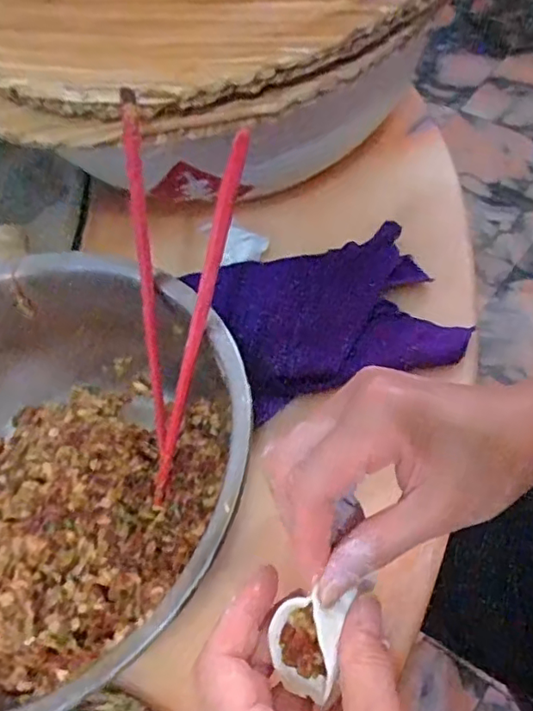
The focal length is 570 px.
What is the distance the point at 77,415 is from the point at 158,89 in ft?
0.663

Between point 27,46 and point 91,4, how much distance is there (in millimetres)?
51

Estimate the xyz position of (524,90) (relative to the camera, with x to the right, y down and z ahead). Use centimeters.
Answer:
(77.6, -76.5, 167.3)

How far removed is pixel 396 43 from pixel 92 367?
280 millimetres

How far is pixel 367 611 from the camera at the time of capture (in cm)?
22.2

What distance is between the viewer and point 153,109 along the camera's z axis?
0.353 meters

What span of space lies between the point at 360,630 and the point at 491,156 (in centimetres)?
167.5

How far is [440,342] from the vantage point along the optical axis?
394 mm

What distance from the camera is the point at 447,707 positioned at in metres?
0.839

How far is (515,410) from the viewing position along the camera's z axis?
22.8 cm

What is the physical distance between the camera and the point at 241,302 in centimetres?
41.5

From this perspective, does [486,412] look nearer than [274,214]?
Yes

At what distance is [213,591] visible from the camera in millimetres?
340

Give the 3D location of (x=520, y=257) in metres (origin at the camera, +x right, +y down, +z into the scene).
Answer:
(0.616, -0.226, 1.313)

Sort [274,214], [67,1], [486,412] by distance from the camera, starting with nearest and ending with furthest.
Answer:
[486,412] → [67,1] → [274,214]

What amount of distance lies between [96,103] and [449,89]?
5.743 feet

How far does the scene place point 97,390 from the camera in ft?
1.406

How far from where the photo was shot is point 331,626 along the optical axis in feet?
0.716

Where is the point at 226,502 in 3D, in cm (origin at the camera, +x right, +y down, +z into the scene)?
(-1.5, 6.9, 26.0)

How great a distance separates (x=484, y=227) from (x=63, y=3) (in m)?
1.213

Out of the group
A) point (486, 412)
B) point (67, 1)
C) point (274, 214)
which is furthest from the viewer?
point (274, 214)
